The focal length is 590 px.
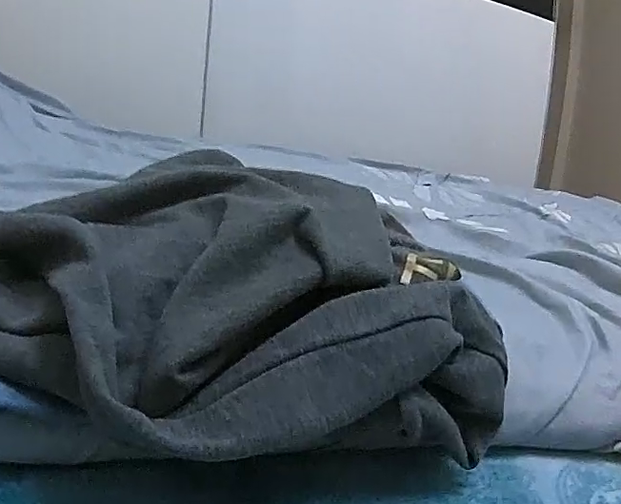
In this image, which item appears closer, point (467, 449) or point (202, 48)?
point (467, 449)

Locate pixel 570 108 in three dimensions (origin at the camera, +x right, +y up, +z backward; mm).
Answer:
(1517, 873, -3103)

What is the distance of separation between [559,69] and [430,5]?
1914mm

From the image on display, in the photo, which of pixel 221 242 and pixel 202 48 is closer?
pixel 221 242

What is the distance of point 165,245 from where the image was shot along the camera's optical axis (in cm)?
26.7

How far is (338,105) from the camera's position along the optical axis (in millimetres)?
1567

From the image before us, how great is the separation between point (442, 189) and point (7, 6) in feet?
3.785

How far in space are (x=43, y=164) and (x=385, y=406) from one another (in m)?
0.704

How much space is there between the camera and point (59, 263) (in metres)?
0.245

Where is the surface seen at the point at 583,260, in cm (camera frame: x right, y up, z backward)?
(25.0, 0.3, -49.6)

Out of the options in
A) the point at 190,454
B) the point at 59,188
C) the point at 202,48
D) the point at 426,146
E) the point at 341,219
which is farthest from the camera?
the point at 426,146

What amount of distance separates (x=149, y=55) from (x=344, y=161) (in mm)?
644

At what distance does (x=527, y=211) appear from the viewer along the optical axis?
3.045ft

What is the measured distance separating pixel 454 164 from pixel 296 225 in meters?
1.508

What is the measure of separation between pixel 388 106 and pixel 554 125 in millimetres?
1987

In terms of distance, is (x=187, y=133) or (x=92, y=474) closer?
(x=92, y=474)

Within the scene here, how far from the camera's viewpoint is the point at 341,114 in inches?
62.07

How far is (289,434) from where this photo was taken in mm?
216

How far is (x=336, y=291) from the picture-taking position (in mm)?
256

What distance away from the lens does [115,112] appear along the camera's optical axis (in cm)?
143.2

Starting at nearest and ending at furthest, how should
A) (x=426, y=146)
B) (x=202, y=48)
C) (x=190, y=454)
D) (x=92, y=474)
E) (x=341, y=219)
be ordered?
(x=190, y=454)
(x=92, y=474)
(x=341, y=219)
(x=202, y=48)
(x=426, y=146)

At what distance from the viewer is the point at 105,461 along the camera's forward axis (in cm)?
23.9

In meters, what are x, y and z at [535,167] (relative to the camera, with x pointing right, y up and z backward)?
(0.714, 0.286, -1.748)
